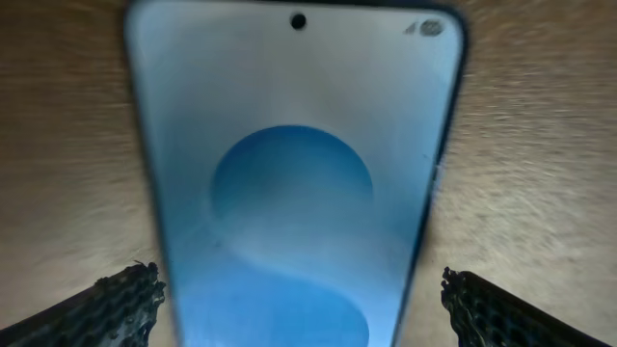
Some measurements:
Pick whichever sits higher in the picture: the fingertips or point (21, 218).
Point (21, 218).
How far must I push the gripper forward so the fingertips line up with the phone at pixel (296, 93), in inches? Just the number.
0.5
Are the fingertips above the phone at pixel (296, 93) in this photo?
No.
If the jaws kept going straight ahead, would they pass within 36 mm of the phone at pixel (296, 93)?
No.
